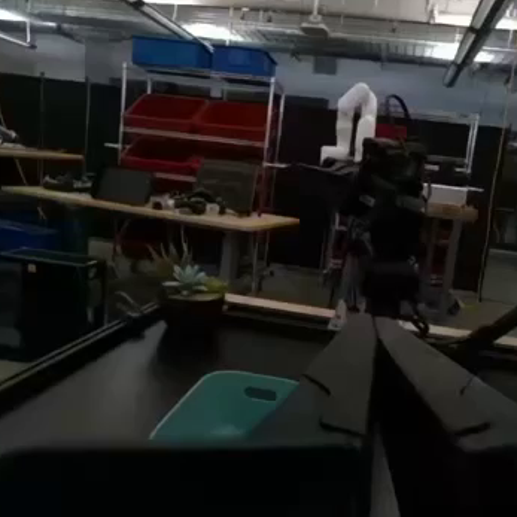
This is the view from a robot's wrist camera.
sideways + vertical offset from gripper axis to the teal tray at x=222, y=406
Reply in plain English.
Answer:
Depth aside, aligning with the teal tray at x=222, y=406 needs a move of 11.4 centimetres to the left and 25.0 centimetres down.
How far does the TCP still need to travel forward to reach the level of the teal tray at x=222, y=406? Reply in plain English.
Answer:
The axial distance from the jaws to the teal tray at x=222, y=406 is 30.0 centimetres.
